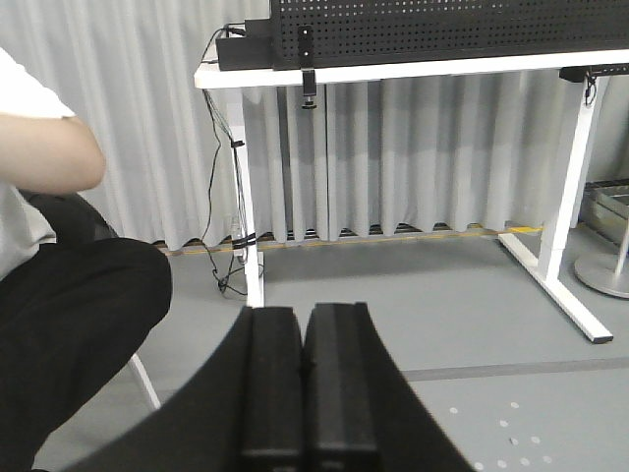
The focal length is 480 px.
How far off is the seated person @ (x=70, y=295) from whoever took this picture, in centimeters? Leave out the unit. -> 74.7
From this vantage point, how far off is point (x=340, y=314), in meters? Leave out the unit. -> 0.107
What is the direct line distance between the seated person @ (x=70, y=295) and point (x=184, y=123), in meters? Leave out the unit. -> 1.202
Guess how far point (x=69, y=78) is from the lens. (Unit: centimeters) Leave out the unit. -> 179.8
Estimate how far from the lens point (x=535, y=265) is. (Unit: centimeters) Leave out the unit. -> 182.7
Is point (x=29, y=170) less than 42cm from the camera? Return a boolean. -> False
